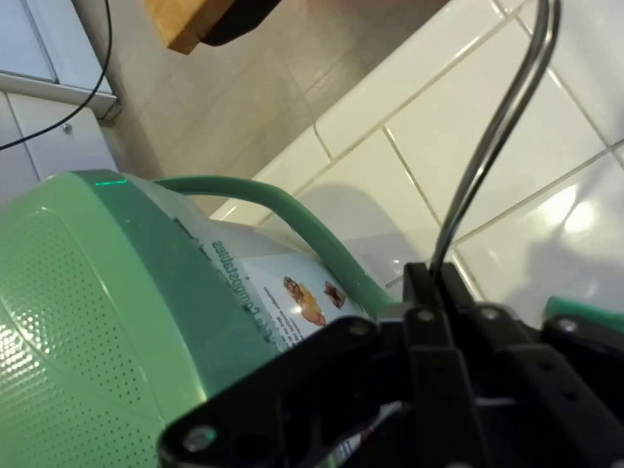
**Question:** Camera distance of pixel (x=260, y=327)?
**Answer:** About 19.3 cm.

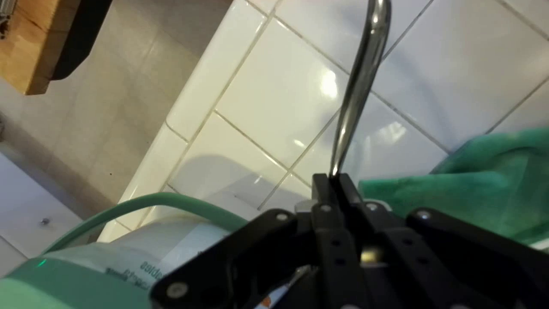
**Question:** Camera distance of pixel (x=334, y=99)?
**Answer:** About 30.2 cm.

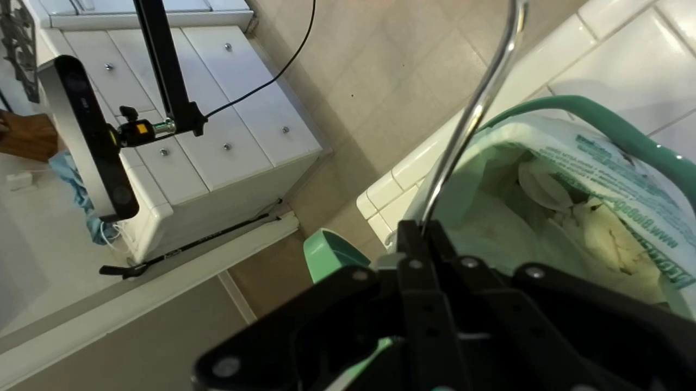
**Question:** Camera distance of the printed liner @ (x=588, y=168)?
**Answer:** About 26.3 cm.

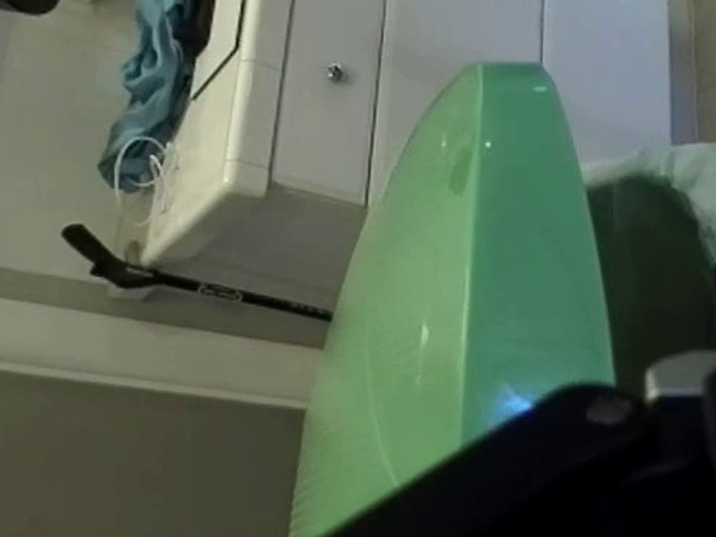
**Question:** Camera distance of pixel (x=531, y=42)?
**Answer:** About 186.1 cm.

